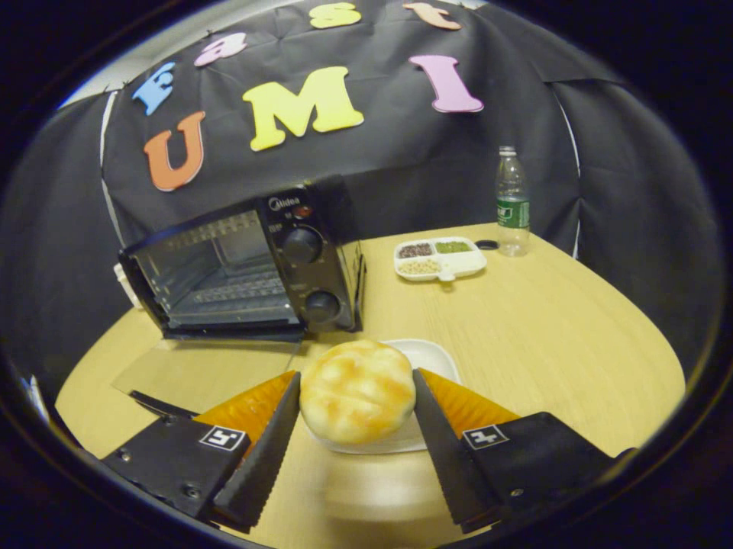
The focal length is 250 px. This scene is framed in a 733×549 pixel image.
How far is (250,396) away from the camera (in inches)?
4.03

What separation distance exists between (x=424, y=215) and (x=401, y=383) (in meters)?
0.637

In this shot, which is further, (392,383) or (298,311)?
(298,311)

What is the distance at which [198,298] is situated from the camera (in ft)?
1.130

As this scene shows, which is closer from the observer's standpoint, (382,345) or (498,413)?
(498,413)

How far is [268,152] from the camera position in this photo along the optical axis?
1.960ft

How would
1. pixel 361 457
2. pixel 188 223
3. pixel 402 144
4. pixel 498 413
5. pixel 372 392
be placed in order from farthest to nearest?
1. pixel 402 144
2. pixel 188 223
3. pixel 361 457
4. pixel 372 392
5. pixel 498 413

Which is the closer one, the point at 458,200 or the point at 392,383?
the point at 392,383

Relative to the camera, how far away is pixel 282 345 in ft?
0.941

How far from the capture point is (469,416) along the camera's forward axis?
0.274ft

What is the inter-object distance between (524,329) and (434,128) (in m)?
0.632

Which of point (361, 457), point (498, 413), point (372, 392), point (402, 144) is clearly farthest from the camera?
point (402, 144)

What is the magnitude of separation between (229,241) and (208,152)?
1.497 feet

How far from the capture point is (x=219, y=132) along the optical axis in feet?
1.793

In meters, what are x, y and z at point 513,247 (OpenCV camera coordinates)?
(0.264, -0.056, 0.375)

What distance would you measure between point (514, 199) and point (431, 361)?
0.325m

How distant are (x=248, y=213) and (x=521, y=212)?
40.6cm

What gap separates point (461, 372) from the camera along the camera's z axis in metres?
0.205

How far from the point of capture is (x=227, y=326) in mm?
293

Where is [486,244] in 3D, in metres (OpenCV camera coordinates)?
(0.242, -0.069, 0.443)

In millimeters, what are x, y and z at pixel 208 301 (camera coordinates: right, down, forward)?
(-262, 50, 341)

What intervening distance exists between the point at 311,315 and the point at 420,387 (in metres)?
0.178

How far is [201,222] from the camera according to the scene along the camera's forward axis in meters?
0.211
